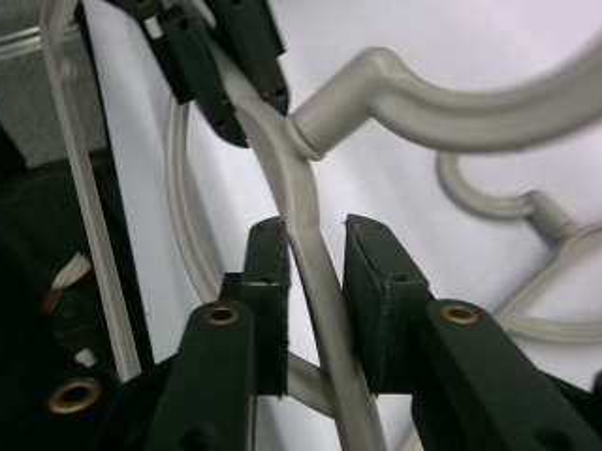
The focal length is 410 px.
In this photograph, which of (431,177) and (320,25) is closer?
(431,177)

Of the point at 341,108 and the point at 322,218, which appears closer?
the point at 341,108

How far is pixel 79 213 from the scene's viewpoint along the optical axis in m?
0.321

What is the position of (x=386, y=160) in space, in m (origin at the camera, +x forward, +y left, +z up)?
(0.241, -0.050, 0.038)

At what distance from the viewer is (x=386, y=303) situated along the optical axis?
0.243ft

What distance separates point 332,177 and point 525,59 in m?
0.153

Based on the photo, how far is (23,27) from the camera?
1.116 meters

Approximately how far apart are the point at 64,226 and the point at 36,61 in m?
1.017

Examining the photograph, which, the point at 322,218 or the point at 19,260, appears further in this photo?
the point at 19,260

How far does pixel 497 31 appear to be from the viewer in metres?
0.279

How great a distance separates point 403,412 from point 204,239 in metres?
0.131

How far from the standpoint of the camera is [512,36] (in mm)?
277

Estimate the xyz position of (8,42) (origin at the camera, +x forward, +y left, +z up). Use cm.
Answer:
(109.5, 81.8, 51.3)

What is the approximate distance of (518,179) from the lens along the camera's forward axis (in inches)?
9.25

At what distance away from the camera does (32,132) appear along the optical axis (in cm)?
97.5

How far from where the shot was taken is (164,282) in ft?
0.699

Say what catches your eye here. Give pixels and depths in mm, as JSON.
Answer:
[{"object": "bar", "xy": [326, 311], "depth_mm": 86}]

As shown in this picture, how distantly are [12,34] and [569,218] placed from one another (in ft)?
4.625
